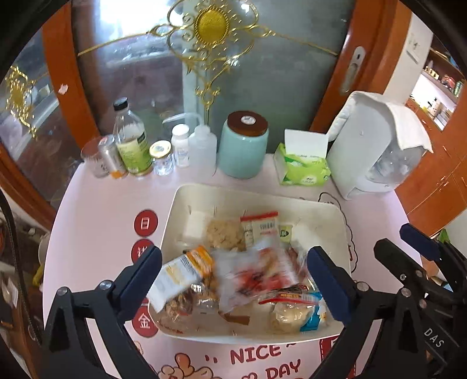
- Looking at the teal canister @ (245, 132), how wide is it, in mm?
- 98mm
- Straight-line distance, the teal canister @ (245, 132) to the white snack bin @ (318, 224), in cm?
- 25.0cm
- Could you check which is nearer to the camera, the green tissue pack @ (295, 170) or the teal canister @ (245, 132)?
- The teal canister
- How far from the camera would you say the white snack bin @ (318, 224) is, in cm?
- 36.0cm
